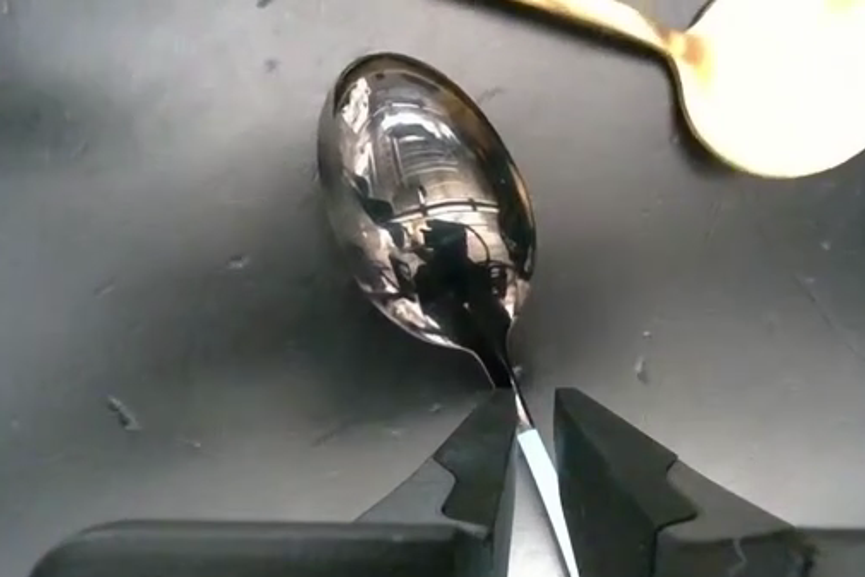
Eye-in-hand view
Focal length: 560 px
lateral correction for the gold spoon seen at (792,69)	Right.
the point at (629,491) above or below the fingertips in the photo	Below.
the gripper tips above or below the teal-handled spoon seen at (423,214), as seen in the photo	Below.
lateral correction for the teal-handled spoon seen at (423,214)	Left.
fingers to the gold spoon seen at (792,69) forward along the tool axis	2.4 centimetres.
